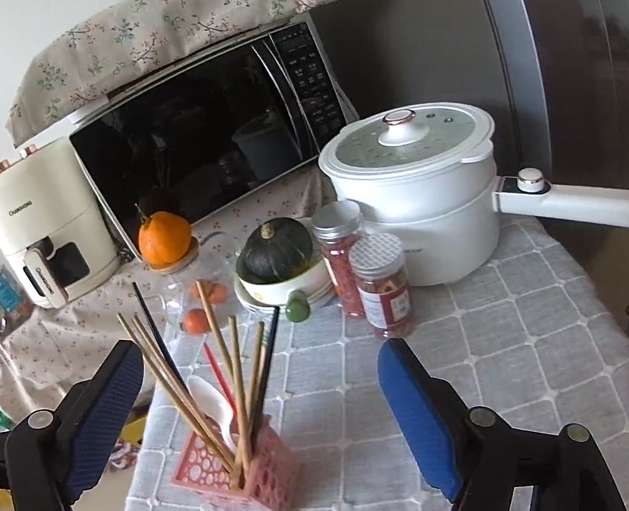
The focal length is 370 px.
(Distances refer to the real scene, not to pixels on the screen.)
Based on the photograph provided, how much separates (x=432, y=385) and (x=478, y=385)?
11.61 inches

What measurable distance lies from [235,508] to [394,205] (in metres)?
0.349

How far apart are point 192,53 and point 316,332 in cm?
46.1

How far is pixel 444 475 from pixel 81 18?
0.969 metres

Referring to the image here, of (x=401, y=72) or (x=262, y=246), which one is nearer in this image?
(x=262, y=246)

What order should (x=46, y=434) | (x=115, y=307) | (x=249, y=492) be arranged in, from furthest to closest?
(x=115, y=307), (x=249, y=492), (x=46, y=434)

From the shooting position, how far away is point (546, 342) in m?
0.334

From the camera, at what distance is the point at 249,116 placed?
0.571 m

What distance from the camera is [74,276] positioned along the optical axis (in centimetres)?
57.5

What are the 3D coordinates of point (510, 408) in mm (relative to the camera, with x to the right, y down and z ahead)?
(196, 147, 300)

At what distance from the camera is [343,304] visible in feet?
1.555

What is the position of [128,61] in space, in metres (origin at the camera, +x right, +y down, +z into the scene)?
(-0.262, -0.285, 0.429)

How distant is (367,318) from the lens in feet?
1.396

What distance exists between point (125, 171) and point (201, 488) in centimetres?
46.9

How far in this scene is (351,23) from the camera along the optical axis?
705 millimetres

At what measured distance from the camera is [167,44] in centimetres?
44.6

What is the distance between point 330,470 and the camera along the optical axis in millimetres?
315

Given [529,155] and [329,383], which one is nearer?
[329,383]

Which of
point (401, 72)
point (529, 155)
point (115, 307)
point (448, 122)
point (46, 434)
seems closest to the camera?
point (46, 434)

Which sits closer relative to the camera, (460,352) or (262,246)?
(460,352)

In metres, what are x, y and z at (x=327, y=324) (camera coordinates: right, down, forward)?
(0.019, 0.091, 0.482)

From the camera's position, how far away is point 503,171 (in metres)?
0.596

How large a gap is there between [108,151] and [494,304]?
58.1 cm
